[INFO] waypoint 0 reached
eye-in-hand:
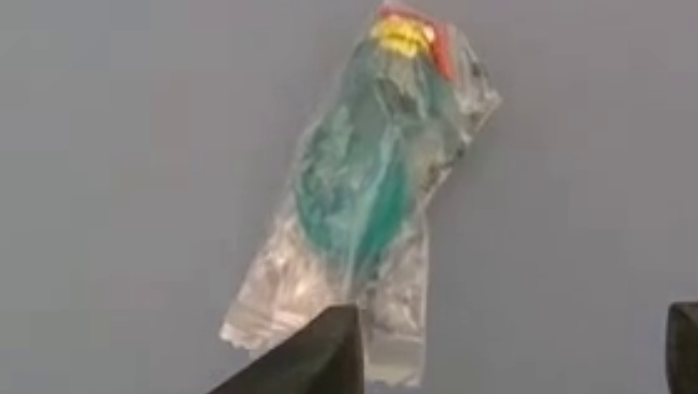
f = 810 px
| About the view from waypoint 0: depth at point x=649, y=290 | 0.144 m |
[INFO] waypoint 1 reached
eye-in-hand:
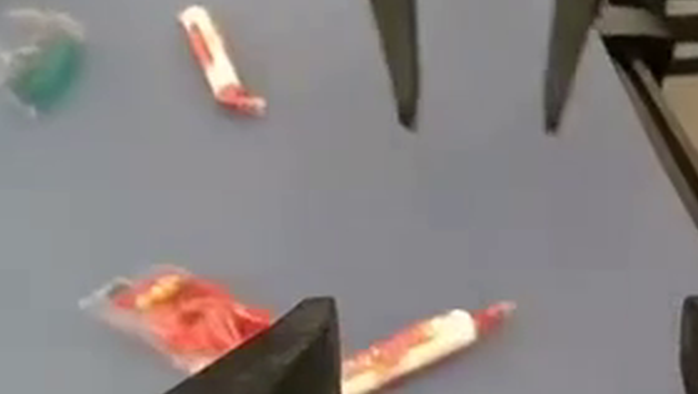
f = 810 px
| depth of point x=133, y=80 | 0.374 m |
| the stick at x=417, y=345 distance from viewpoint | 0.258 m |
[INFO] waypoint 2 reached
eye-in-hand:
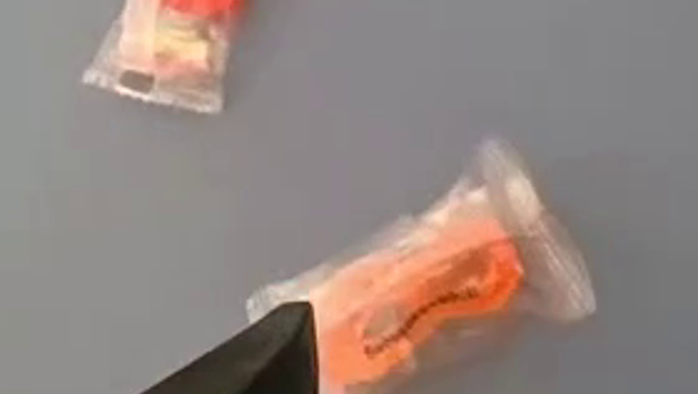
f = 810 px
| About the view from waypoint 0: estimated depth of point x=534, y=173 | 0.151 m |
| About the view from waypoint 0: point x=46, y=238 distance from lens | 0.155 m |
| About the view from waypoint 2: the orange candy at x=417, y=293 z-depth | 0.150 m |
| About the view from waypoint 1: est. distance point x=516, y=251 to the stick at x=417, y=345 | 0.065 m |
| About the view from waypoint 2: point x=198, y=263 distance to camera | 0.192 m |
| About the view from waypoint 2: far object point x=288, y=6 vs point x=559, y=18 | Point x=288, y=6 |
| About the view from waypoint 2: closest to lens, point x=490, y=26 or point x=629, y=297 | Point x=629, y=297 |
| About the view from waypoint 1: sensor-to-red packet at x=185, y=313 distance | 0.272 m |
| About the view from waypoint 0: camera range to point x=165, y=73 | 0.161 m |
